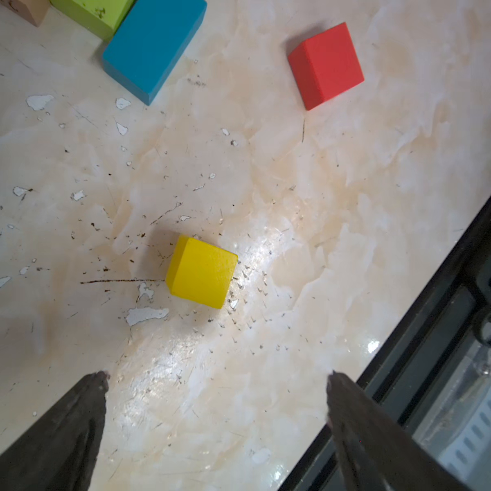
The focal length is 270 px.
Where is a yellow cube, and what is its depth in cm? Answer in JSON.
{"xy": [201, 277], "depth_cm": 12.1}
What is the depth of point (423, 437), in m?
0.192
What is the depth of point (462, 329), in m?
0.201
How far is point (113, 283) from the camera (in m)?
0.135
